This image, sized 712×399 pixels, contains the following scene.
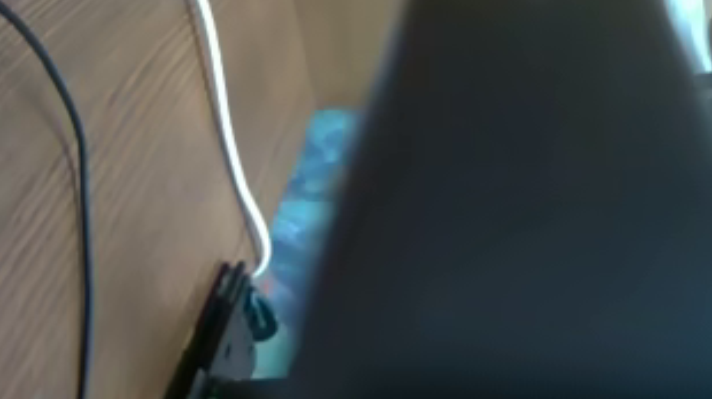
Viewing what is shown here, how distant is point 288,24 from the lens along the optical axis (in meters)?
0.928

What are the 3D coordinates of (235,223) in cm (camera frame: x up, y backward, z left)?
(-2.1, -71.9, 10.9)

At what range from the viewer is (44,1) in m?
0.443

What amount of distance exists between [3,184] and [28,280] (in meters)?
0.054

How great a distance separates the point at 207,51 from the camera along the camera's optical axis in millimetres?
669

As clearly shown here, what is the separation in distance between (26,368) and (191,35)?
1.045 feet

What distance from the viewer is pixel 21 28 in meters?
0.414

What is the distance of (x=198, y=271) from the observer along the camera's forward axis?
0.635 metres

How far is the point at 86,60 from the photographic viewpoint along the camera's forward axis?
48.4cm

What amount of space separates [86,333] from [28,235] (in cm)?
7.9

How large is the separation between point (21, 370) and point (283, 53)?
0.558 metres

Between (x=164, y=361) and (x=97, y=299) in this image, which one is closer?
(x=97, y=299)

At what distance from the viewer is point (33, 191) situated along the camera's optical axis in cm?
42.7

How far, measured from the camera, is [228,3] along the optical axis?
725mm

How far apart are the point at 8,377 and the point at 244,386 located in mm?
222

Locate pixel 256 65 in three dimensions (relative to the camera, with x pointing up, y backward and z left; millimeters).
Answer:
(141, -791, 102)

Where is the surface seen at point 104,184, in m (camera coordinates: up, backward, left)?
(0.011, -0.500, 0.158)

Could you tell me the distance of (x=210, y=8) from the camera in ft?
2.226

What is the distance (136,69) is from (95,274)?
5.94 inches
